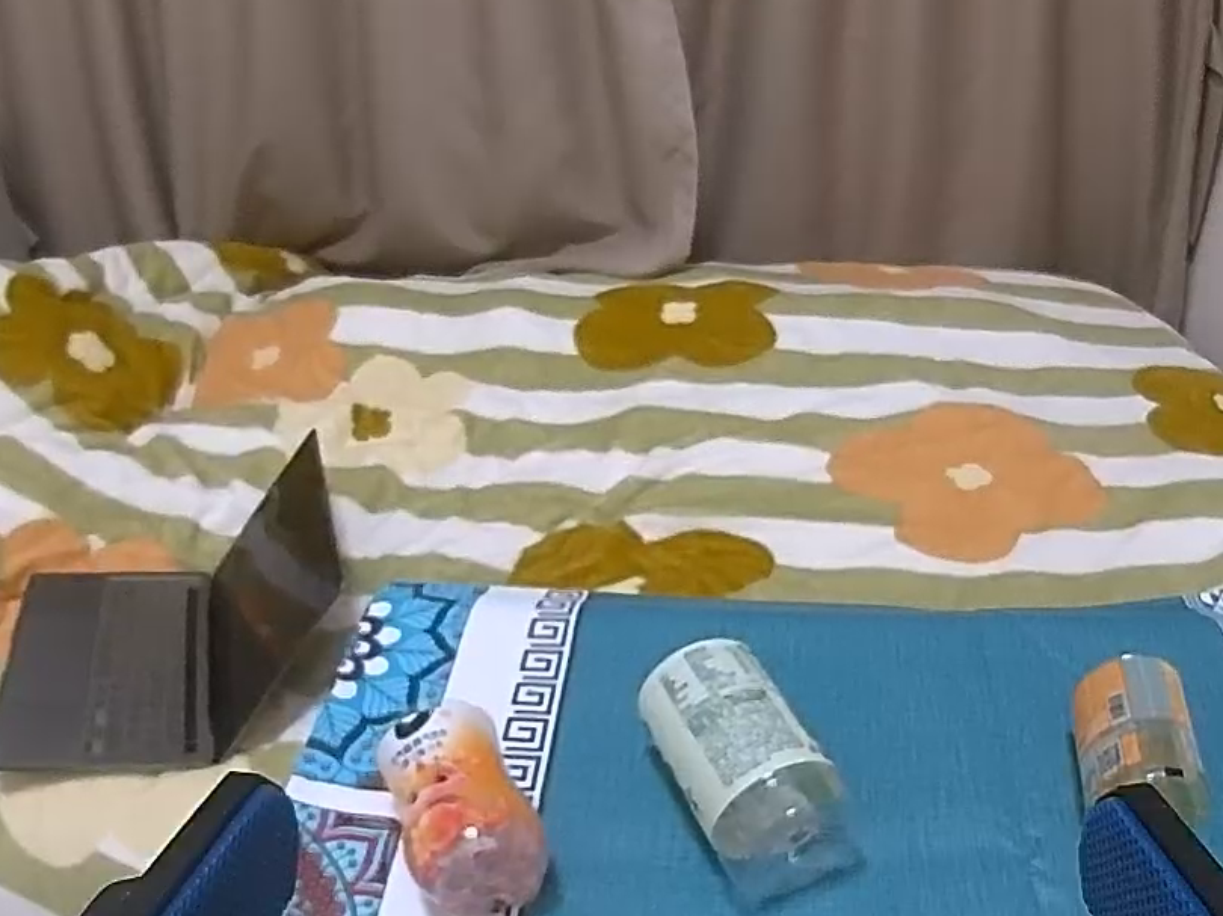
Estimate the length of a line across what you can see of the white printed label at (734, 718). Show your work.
Physical size ≈ 5.8 cm
Edge pixels: (664, 761), (778, 692)
Apparent size = √((778 - 664)² + (761 - 692)²) = 133 px
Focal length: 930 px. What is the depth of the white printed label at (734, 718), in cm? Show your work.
Distance = focal length · physical size / apparent size = 930 · 5.8 / 133 = 40.6 cm
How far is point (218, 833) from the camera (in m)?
0.091
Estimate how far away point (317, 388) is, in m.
1.138
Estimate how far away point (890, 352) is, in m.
1.166
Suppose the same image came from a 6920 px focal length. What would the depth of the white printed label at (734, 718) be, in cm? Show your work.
Distance = focal length · physical size / apparent size = 6920 · 5.8 / 133 = 301.8 cm
